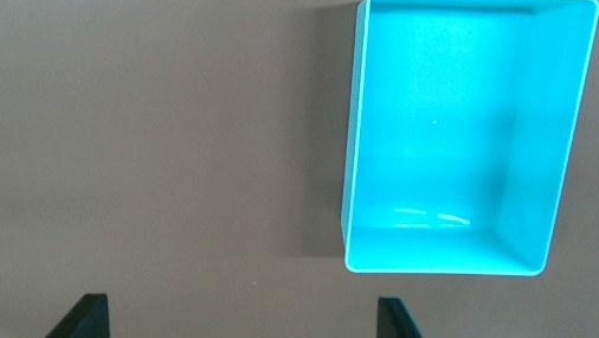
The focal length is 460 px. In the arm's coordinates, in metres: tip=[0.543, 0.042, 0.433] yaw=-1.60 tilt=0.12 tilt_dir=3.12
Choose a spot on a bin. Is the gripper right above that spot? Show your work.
Bin: pixel (355, 139)
Where the gripper would land: (265, 108)
Offset right in the picture ≈ 0.102 m
Offset up in the picture ≈ -0.021 m
Picture right, in the arm's axes = (cos(yaw), sin(yaw)) = (cos(-1.60), sin(-1.60)) = (-0.029, -1.000)
Picture up, in the arm's axes = (-sin(yaw), cos(yaw)) = (1.000, -0.029)
Move = offset right · picture right + offset up · picture up = 0.102 · (-0.029, -1.000) + (-0.021) · (1.000, -0.029) = (-0.024, -0.101) m
New position = tip + move = (0.543, 0.042) + (-0.024, -0.101) = (0.519, -0.059) m
Length of the move = √((-0.024)² + (-0.101)²) = 0.104 m
Lined up (within 0.02 m)? 0.104 ≥ 0.02, so no
